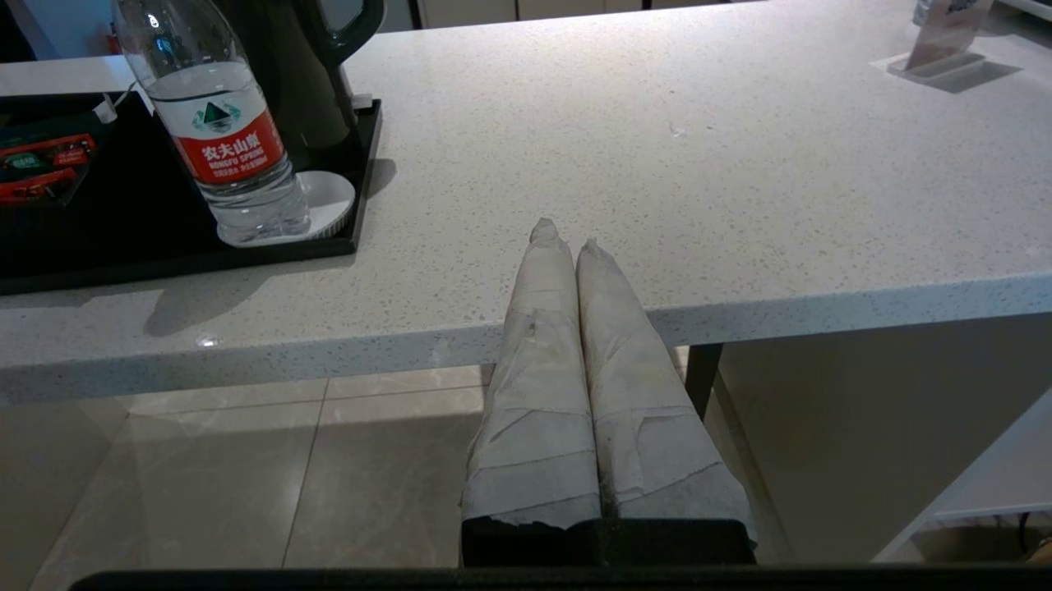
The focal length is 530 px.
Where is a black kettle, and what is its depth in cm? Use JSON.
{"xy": [297, 48], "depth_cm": 39.3}
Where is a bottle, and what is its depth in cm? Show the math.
Location: (181, 46)
Opposite edges: (171, 135), (261, 90)
Size in pixels = sqrt((261 - 171)^2 + (135 - 90)^2) = 101 px
Real size ≈ 5.8 cm
Distance = focal length * real size / size in pixels = 530 * 5.8 / 101 = 30.4 cm
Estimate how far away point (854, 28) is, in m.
0.569
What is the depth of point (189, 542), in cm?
110.7
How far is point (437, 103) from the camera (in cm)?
51.7
